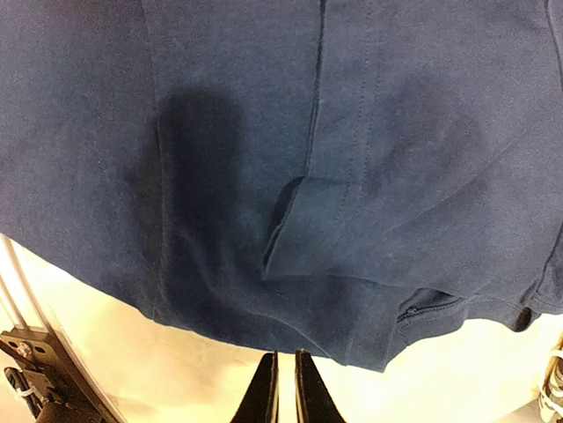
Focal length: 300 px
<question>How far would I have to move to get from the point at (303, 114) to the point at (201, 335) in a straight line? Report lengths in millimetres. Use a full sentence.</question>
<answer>The segment joining the point at (303, 114) and the point at (201, 335) has a length of 124 mm.</answer>
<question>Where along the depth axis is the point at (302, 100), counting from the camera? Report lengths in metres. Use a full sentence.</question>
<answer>From where the picture was taken, the point at (302, 100) is about 0.119 m away.</answer>
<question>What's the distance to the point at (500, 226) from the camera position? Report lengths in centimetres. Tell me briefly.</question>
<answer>The point at (500, 226) sits 15.0 cm from the camera.</answer>
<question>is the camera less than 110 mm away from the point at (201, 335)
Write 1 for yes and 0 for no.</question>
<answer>0</answer>
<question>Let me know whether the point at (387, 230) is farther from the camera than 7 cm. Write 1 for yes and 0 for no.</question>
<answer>1</answer>
